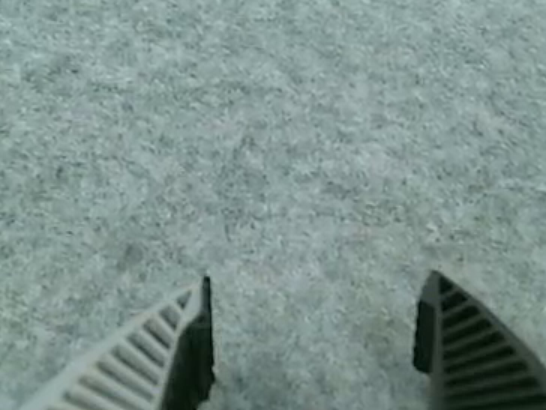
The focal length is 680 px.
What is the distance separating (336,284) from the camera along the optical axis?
0.21 m

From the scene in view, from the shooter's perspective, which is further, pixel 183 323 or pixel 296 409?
pixel 296 409

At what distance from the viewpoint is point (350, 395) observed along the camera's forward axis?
0.643 ft

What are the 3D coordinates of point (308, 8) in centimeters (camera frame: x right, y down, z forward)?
(1.5, -8.1, 27.5)

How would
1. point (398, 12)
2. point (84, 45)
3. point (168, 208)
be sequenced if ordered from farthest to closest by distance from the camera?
point (398, 12), point (84, 45), point (168, 208)

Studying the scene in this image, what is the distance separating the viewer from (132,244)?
202 mm

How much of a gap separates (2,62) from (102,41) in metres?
0.04

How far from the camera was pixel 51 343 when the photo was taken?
0.596ft

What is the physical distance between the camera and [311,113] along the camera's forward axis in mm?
246

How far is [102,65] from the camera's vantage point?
23.3cm

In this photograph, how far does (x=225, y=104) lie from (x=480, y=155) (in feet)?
0.33

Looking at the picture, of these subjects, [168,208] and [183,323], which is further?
[168,208]

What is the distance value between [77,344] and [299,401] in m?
0.06

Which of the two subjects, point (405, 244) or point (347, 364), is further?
point (405, 244)

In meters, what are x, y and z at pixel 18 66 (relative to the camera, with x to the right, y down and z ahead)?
(-0.084, -0.046, 0.223)

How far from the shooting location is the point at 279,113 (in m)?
0.24

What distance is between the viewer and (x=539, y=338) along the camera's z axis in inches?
8.79

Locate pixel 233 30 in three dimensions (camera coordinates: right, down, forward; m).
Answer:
(-0.015, -0.067, 0.258)

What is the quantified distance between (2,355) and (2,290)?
1.8 cm

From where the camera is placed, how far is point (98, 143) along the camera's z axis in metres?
0.22

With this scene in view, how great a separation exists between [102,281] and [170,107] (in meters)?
0.07

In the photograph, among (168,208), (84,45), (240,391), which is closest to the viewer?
(240,391)

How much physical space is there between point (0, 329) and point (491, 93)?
205 millimetres
